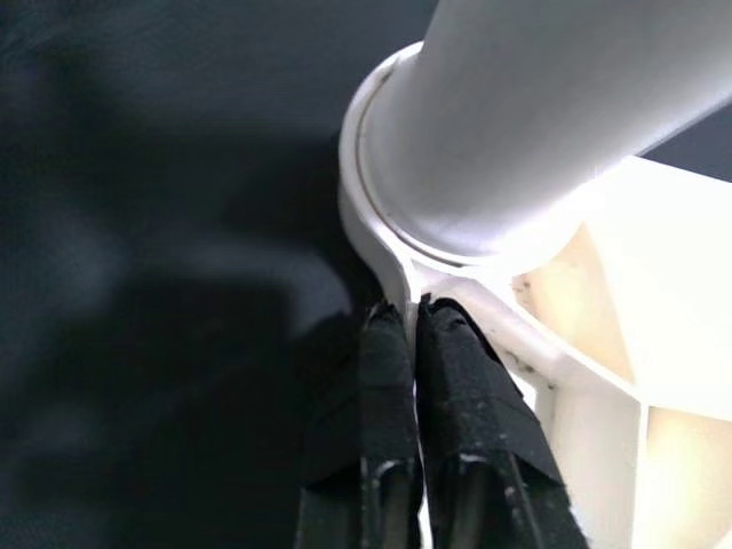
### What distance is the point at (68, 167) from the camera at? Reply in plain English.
It's roughly 0.110m from the lens.

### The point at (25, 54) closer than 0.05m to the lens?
No

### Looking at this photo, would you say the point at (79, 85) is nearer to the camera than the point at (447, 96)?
No

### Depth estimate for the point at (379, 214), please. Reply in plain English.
Estimated at 0.101m.

